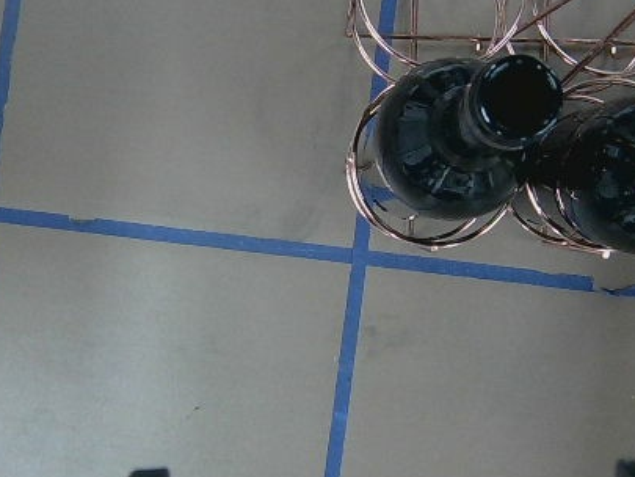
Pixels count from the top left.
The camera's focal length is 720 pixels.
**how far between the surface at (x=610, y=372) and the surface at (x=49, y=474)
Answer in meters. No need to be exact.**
0.37 m.

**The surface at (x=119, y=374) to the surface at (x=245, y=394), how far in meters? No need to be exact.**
0.08 m.

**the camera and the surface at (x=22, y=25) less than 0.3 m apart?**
No.

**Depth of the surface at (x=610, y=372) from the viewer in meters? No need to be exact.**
0.47 m.

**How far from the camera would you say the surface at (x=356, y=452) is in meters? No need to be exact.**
0.48 m.

